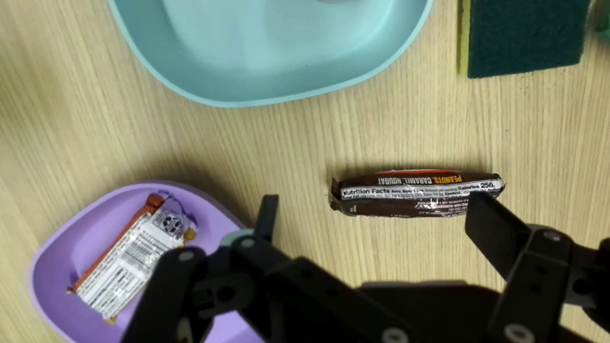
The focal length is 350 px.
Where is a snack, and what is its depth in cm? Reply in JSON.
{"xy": [424, 192], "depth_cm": 24.7}
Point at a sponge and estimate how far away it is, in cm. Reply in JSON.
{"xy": [522, 34], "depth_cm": 21.5}
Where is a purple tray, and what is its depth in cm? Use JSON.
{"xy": [77, 244], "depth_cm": 28.8}
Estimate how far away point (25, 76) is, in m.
0.241
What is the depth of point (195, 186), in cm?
27.2
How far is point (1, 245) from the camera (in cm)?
29.2
